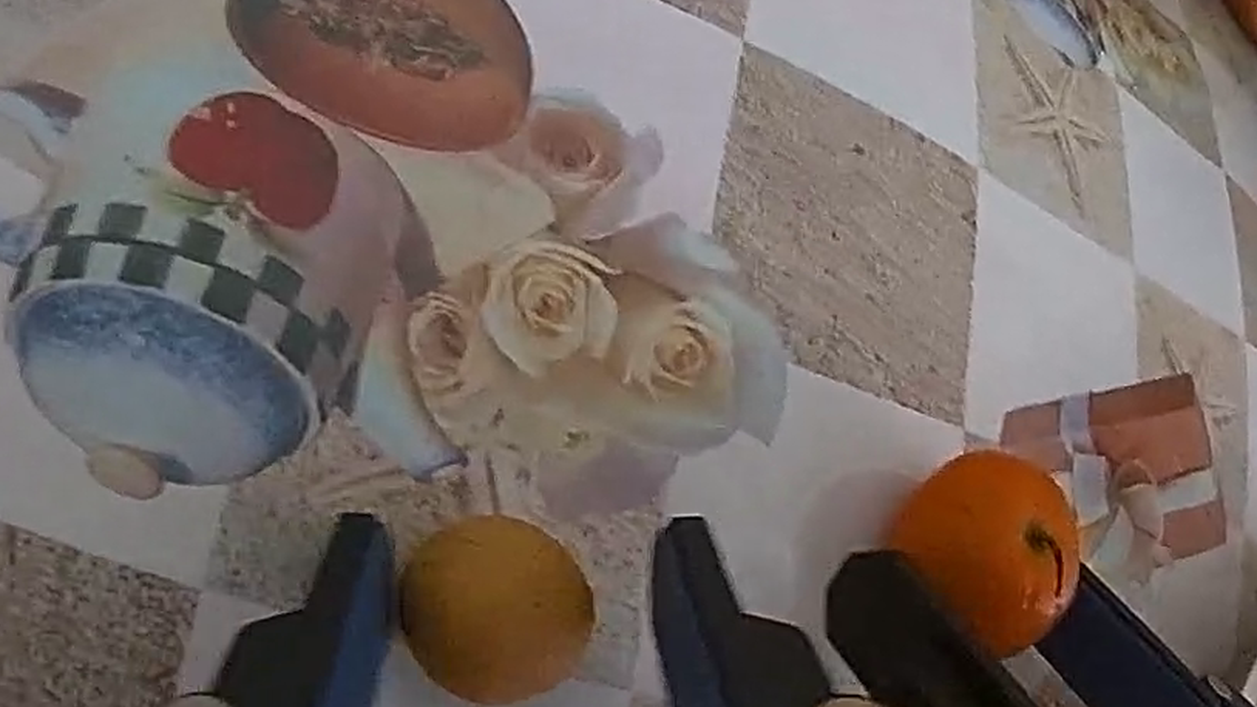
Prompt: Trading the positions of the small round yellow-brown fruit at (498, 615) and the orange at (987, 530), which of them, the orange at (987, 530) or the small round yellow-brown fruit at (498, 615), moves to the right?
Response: the small round yellow-brown fruit

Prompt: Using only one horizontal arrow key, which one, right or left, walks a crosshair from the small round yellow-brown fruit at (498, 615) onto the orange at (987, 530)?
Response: right

